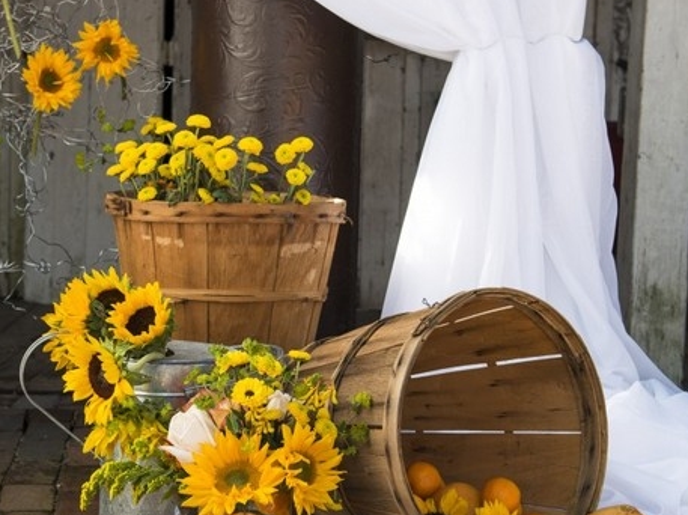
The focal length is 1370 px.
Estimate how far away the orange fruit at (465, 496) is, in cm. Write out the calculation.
Opposite edges: (446, 484), (480, 506)
Actual size ≈ 8.2 cm
Apparent size = √((480 − 446)² + (506 − 484)²) = 40 px
Distance = focal length × actual size / apparent size = 1370 × 8.2 / 40 = 280.8 cm
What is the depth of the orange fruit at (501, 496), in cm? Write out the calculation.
Opposite edges: (480, 494), (521, 494)
Actual size ≈ 8.4 cm
Apparent size = 521 − 480 = 41 px
Distance = focal length × actual size / apparent size = 1370 × 8.4 / 41 = 280.7 cm
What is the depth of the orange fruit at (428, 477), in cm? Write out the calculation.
Opposite edges: (416, 461), (432, 497)
Actual size ≈ 8.0 cm
Apparent size = √((432 − 416)² + (497 − 461)²) = 39 px
Distance = focal length × actual size / apparent size = 1370 × 8.0 / 39 = 281.0 cm
